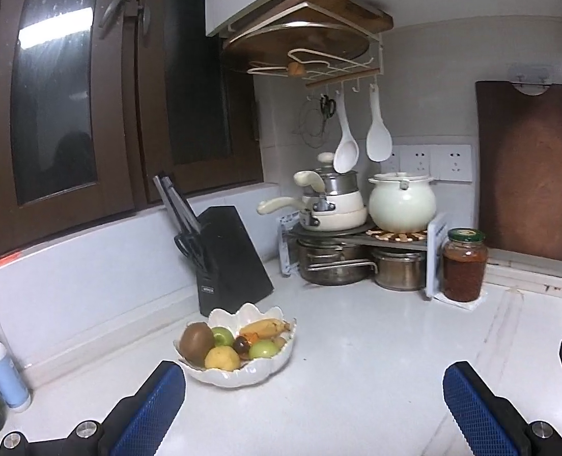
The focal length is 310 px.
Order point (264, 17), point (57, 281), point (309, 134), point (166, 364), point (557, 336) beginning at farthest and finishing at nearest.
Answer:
point (309, 134) > point (264, 17) > point (57, 281) > point (557, 336) > point (166, 364)

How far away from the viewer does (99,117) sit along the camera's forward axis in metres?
0.549

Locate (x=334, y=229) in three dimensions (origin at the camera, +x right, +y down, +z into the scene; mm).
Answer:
(126, 3, 732)

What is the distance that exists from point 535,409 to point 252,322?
1.580ft

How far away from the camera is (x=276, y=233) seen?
881 millimetres

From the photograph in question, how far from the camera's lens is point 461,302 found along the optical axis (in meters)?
0.567

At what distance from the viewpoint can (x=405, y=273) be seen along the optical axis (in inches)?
25.78

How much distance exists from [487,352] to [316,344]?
0.297 m

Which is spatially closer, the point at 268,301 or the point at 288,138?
the point at 268,301

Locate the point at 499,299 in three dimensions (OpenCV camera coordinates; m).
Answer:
(0.474, 0.141, 0.550)

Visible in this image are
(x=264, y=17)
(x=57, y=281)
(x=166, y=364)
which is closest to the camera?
(x=166, y=364)

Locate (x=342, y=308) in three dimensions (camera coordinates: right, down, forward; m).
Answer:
(0.128, 0.168, 0.627)

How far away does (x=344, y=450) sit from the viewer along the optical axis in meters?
0.283

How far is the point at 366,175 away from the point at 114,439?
2.824 feet

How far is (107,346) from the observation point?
55.0 cm

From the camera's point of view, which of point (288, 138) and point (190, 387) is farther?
point (288, 138)

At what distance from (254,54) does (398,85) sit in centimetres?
37.7

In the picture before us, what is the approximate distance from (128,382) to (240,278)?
321 millimetres

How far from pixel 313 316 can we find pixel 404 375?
0.254 metres

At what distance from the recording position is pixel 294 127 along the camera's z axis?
2.886 ft

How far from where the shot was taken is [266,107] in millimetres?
854

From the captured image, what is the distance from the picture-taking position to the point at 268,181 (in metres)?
0.918
